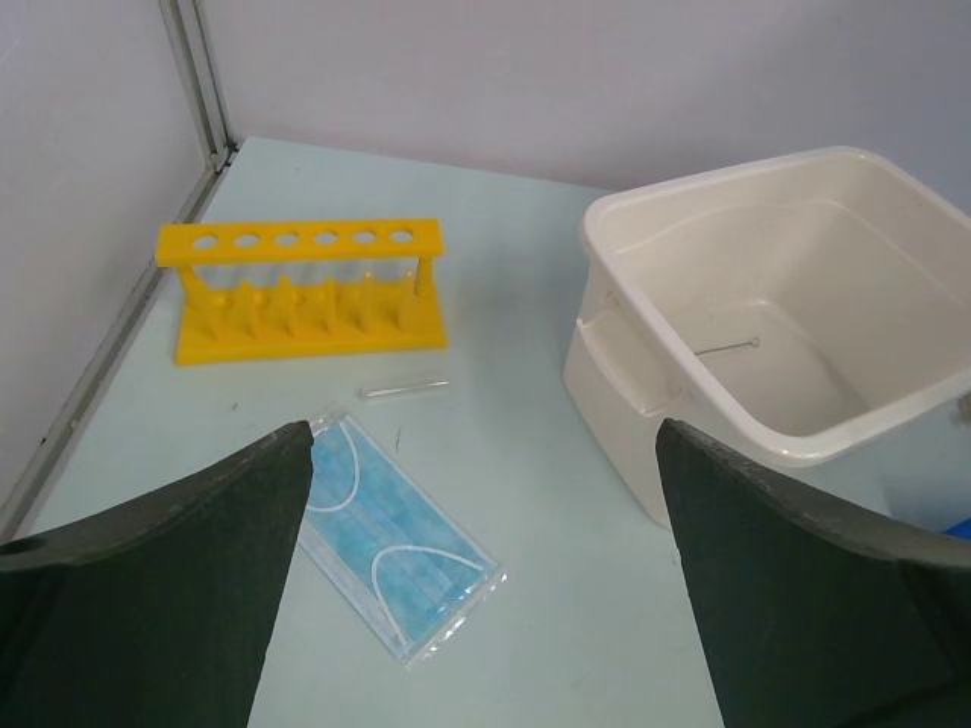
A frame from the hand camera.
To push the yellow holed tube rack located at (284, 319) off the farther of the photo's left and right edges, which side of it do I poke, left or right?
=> left
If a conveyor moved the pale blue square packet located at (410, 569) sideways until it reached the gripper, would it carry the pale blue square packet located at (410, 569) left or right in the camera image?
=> right
